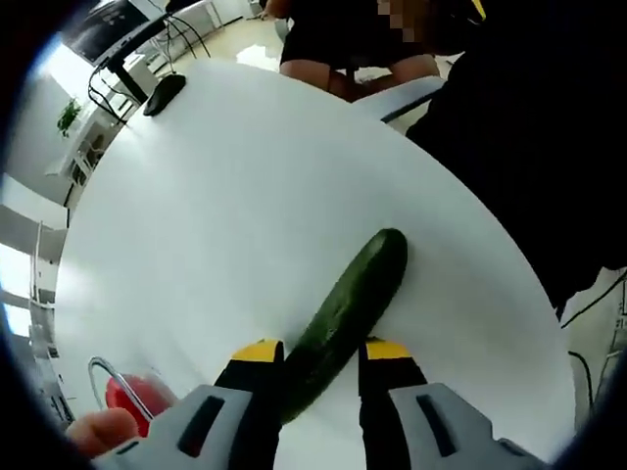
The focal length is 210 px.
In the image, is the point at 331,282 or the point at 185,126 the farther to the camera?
the point at 185,126

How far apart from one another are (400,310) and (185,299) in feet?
0.54

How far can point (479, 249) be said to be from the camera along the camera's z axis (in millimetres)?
126

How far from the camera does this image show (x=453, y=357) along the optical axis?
4.32 inches

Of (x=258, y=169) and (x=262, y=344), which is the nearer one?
(x=262, y=344)

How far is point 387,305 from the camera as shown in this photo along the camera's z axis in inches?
4.14

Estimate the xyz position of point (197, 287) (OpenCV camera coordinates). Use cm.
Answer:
(-9.8, 3.9, 14.0)

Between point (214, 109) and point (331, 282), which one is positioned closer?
point (331, 282)

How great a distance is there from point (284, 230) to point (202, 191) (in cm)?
8.9

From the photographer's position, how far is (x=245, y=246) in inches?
5.64

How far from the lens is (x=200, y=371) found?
0.12 meters

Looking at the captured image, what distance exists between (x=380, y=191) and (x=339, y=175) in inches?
1.28

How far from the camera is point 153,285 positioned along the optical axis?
0.472 feet

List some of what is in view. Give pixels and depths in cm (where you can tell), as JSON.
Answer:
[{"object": "dark computer mouse", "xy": [164, 94]}, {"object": "white tabletop", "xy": [225, 186], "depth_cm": 15.7}]

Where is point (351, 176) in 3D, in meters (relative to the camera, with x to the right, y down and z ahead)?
(0.023, -0.045, 0.148)

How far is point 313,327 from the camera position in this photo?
0.10 meters

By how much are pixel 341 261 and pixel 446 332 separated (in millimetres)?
93

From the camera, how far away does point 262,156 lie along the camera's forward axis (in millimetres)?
160
